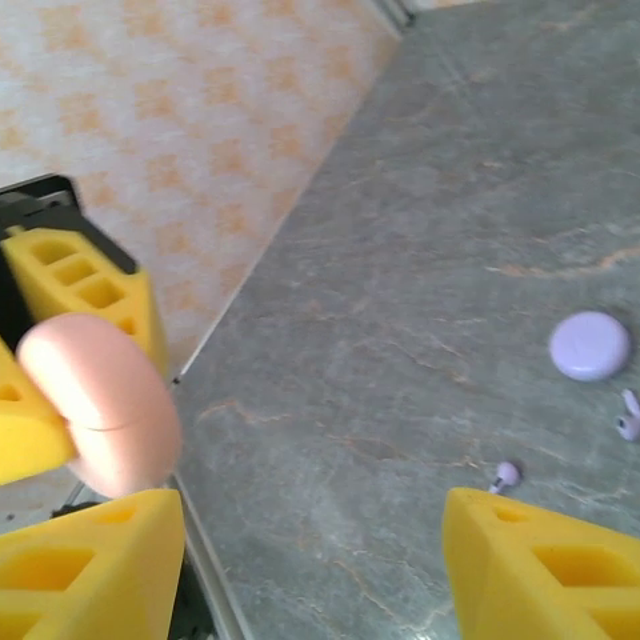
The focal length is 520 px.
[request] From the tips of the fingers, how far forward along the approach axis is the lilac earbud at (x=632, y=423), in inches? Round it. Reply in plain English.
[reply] The axial distance from the jaws to the lilac earbud at (x=632, y=423) is 7 inches.
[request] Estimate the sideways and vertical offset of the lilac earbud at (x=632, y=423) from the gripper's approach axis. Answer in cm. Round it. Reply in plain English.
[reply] The in-plane displacement from the gripper axis to the lilac earbud at (x=632, y=423) amounts to 20 centimeters to the right and 13 centimeters down.
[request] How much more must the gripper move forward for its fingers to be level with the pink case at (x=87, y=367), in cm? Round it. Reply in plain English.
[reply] Looking down the gripper's axis, the fingertips are behind the pink case at (x=87, y=367) by 3 centimeters.
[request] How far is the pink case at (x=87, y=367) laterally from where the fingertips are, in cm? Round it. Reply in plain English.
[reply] Compared with the fingertips, the pink case at (x=87, y=367) sits off to the side by 5 centimeters to the left.
